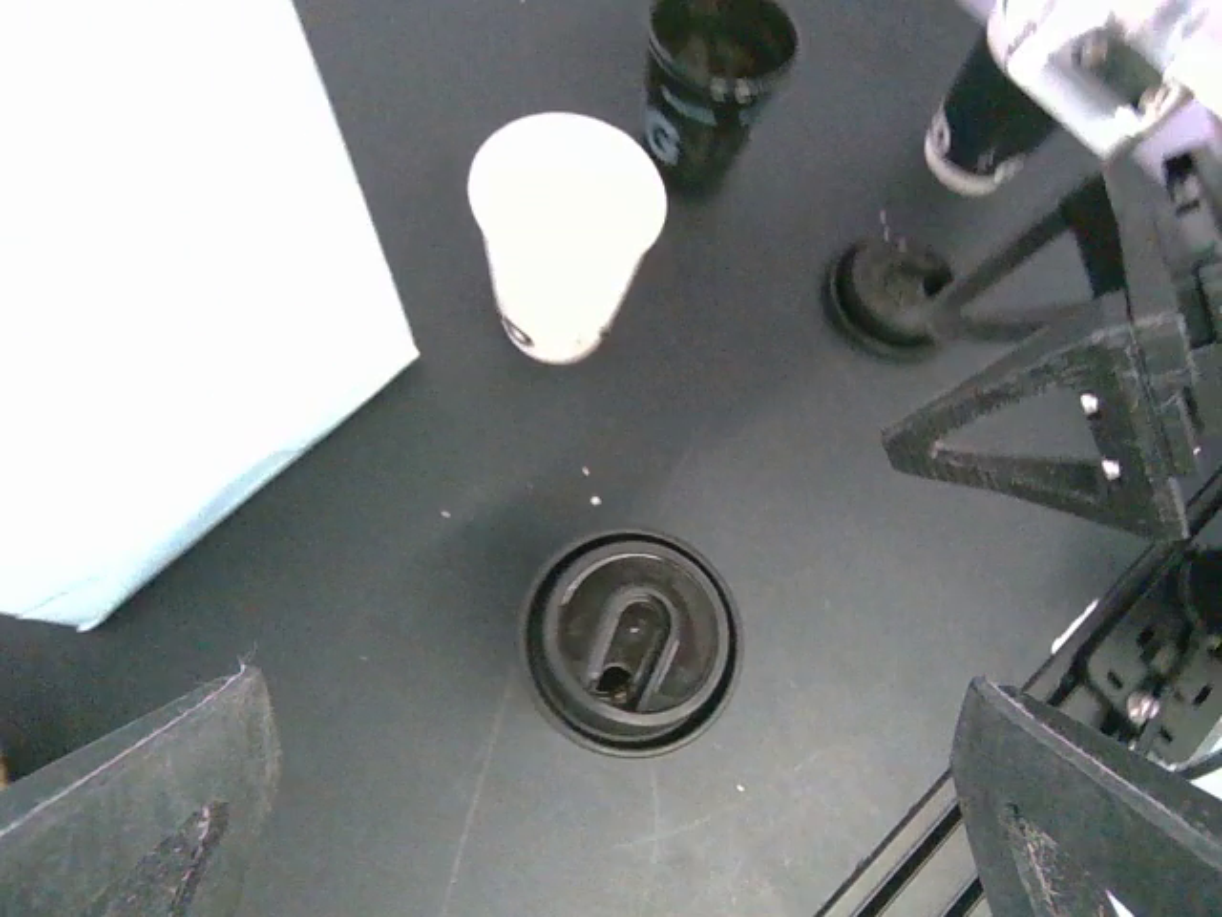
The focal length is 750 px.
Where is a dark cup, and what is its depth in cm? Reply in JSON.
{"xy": [718, 52], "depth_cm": 46.4}
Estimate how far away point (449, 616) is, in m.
0.380
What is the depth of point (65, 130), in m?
0.186
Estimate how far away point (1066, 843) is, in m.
0.074
